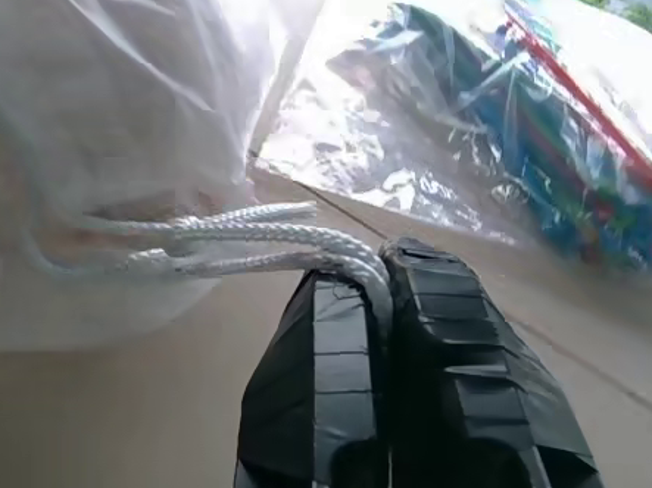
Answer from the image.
The spot at (583, 287) — depth? Answer in inches. No need to be exact. 11 inches.
depth from camera for the spot at (523, 49)
Answer in inches. No need to be exact. 13 inches.
The spot at (368, 150): less than 20 inches from camera? Yes.
